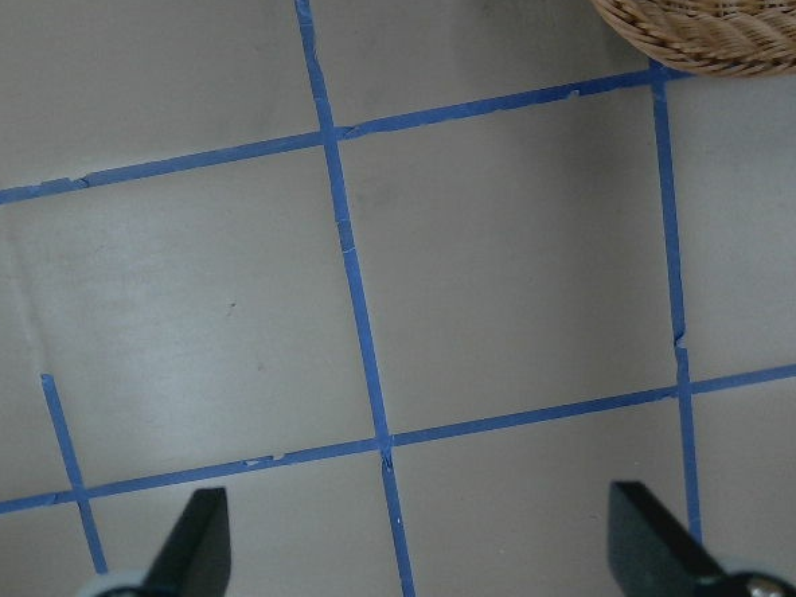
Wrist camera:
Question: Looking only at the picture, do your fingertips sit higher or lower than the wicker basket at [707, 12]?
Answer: lower

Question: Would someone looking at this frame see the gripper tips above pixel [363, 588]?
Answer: yes

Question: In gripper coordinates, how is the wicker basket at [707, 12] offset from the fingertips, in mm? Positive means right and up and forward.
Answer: [+213, +207, +281]

